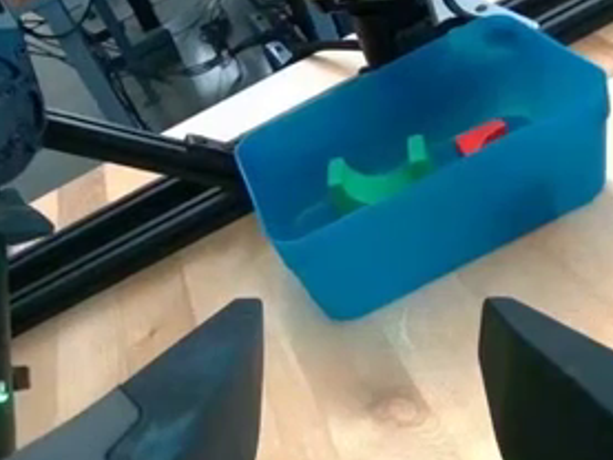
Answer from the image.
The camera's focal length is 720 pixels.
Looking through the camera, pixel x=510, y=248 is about 0.378 m away.
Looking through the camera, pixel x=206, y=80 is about 2.629 m away.
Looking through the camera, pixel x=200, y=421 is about 0.069 m away.
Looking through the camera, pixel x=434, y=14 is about 0.478 m away.
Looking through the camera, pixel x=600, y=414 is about 0.074 m away.
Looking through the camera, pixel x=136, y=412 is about 0.070 m away.
